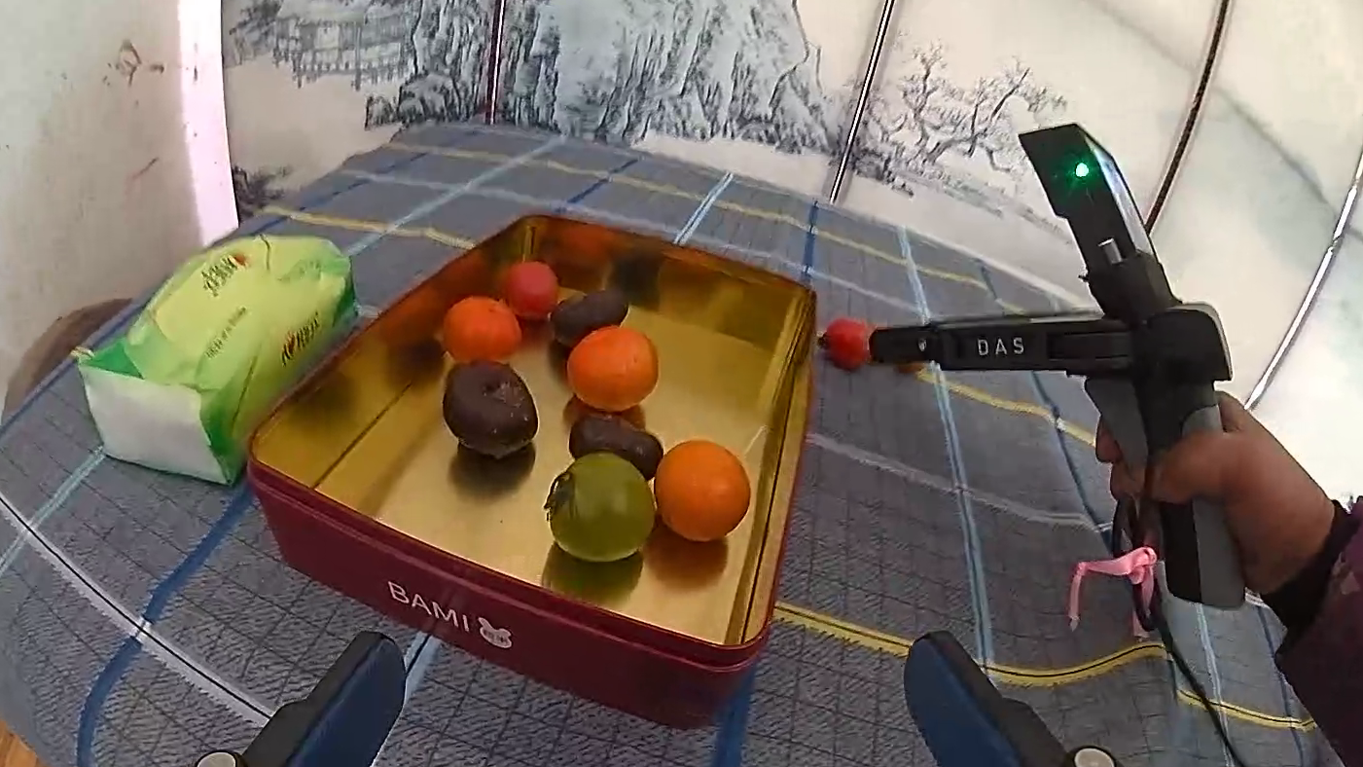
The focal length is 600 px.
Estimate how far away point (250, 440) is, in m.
0.165
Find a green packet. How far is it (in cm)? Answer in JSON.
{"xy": [181, 393], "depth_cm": 17.8}
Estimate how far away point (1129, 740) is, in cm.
18.8
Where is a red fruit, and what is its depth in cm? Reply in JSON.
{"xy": [526, 283], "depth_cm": 31.2}
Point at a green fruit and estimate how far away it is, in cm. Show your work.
Position in the image: (602, 502)
Opposite edges: (583, 457), (617, 559)
Size in the image = sqrt((617 - 583)^2 + (559 - 457)^2) = 108 px
Actual size ≈ 3.8 cm
Distance = focal length * actual size / size in the image = 600 * 3.8 / 108 = 21.1 cm
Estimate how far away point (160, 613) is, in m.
0.161
